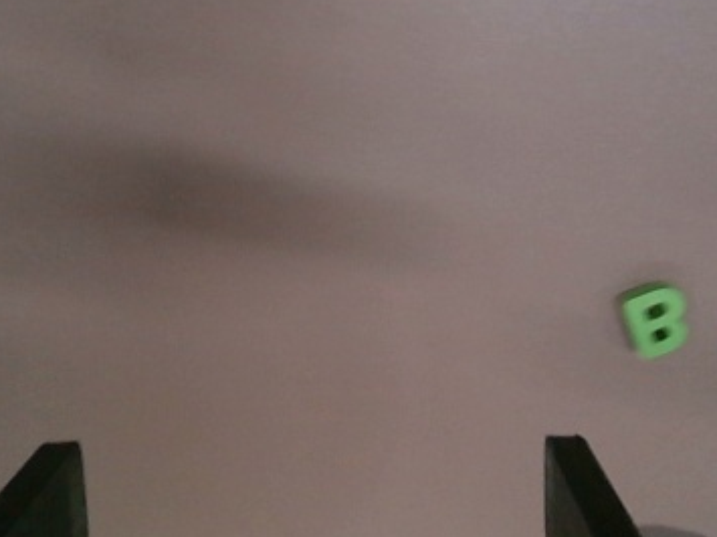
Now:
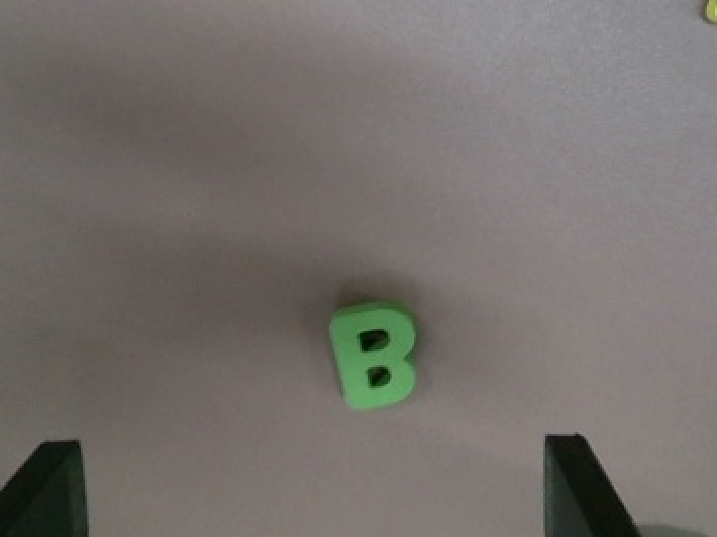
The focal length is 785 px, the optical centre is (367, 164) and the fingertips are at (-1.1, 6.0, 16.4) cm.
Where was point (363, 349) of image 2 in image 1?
[650, 316]
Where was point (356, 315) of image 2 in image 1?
[648, 294]
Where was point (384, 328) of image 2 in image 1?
[666, 301]
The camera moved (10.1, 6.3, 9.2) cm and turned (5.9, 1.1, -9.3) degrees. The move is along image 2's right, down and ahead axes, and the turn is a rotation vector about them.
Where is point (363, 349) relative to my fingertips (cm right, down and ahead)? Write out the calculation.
In image 1: (650, 316)
Lens distortion: small
Corrected for the turn = (650, 316) rotated by (-5.9, -1.1, 9.3) degrees = (606, 444)
Disparity in x = 606 − 363 = 243 px
Pixels from centre = 606 − 367 = 239 px
Depth = (focal length × move right − pixels from centre × move ahead) / disparity = (785 × 10.1 − 239 × 9.2) / 243 = (7928.5 − 2198.8) / 243 = 5729.7 / 243 = 23.6 cm
Right of the camera = (x − centre x) × depth / focal length = (363 − 367) × 23.6 / 785 = -0.1 cm
Down from the camera = (y − centre y) × depth / focal length = (349 − 164) × 23.6 / 785 = 5.6 cm
Offset = (right, down, depth) − fingertips = (-0.1, 5.6, 23.6) − (-1.1, 6.0, 16.4) = (1.0, -0.4, 7.2) cm
Would the fingertips close on that exact spot? no
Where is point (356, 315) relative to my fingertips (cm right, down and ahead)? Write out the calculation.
In image 1: (648, 294)
Lens distortion: small
Corrected for the turn = (648, 294) rotated by (-5.9, -1.1, 9.3) degrees = (606, 421)
Disparity in x = 606 − 356 = 250 px
Pixels from centre = 606 − 367 = 239 px
Depth = (focal length × move right − pixels from centre × move ahead) / disparity = (785 × 10.1 − 239 × 9.2) / 250 = (7928.5 − 2198.8) / 250 = 5729.7 / 250 = 22.9 cm
Right of the camera = (x − centre x) × depth / focal length = (356 − 367) × 22.9 / 785 = -0.3 cm
Down from the camera = (y − centre y) × depth / focal length = (315 − 164) × 22.9 / 785 = 4.4 cm
Offset = (right, down, depth) − fingertips = (-0.3, 4.4, 22.9) − (-1.1, 6.0, 16.4) = (0.8, -1.6, 6.5) cm
Would the fingertips close on that exact spot? no
